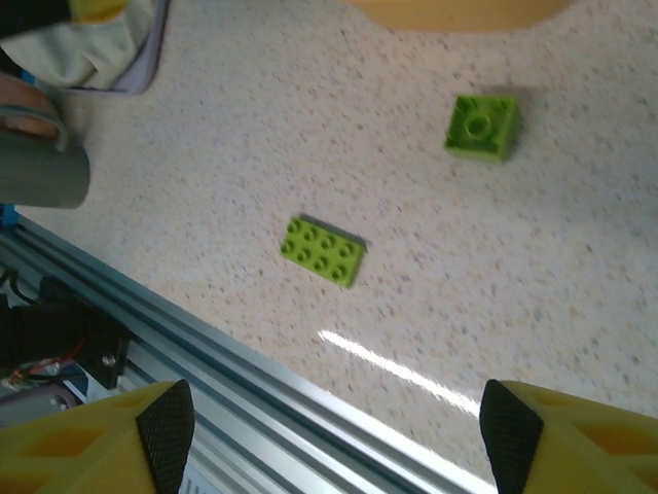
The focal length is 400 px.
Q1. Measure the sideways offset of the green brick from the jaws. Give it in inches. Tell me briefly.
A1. For the green brick: 0.3 in left.

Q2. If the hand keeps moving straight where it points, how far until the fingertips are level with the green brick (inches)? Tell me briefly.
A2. 7.4 in forward.

